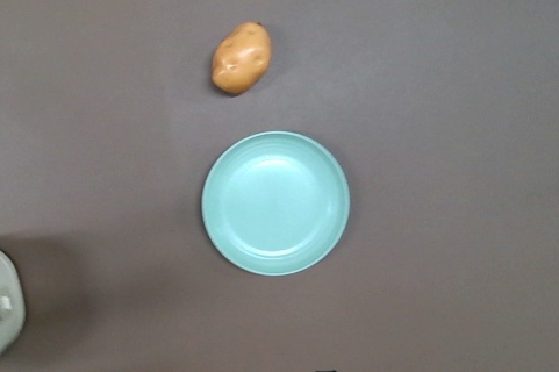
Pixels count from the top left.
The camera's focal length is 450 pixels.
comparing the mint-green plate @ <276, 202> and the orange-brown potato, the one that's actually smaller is the orange-brown potato.
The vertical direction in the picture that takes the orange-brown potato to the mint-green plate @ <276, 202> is down.
